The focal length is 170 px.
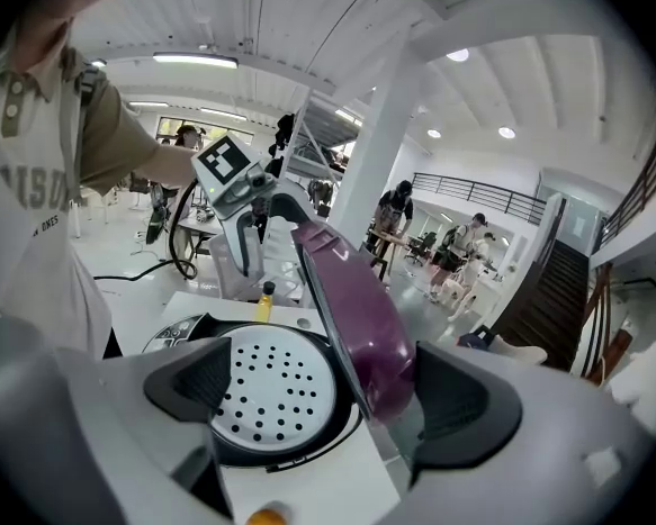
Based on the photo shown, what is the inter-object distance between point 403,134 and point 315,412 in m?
1.489

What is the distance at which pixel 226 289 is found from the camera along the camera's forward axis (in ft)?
2.698

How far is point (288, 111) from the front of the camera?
121.97 inches

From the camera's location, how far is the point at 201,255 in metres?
1.953

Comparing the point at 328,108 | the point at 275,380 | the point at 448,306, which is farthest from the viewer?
the point at 448,306

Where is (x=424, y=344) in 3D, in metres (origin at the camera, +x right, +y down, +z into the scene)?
(0.047, 0.040, 0.072)

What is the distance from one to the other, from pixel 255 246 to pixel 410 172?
25.335ft

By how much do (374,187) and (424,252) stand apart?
478.7 cm

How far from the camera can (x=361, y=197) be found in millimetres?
1107

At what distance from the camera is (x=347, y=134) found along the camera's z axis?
1.366 metres

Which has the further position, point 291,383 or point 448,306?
point 448,306

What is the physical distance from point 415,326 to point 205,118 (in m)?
6.836

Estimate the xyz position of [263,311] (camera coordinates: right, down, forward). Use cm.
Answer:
(-18.6, 14.5, 46.2)

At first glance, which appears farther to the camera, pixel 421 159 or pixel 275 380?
pixel 421 159

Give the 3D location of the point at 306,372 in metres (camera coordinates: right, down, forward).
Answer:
(-0.042, 0.224, 0.306)

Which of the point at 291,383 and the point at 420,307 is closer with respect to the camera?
the point at 291,383

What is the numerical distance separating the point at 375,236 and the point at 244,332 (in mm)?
2197

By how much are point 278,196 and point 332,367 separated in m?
0.318

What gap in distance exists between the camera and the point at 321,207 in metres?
1.561

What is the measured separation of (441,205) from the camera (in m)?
5.634

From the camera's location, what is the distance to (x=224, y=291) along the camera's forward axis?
80.2 centimetres

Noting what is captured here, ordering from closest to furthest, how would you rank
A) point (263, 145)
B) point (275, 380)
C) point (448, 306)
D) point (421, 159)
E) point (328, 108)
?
1. point (275, 380)
2. point (328, 108)
3. point (448, 306)
4. point (263, 145)
5. point (421, 159)

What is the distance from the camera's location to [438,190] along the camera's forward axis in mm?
5723
